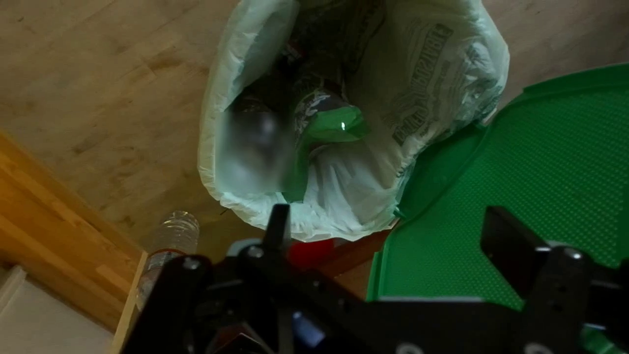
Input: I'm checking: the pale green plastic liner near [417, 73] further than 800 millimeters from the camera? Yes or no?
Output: No
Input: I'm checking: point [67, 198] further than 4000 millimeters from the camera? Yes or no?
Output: No
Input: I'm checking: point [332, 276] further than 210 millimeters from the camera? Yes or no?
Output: Yes
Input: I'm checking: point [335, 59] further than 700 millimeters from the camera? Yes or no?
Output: No
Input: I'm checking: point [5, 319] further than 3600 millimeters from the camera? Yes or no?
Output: No
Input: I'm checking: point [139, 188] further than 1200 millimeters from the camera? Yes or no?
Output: No
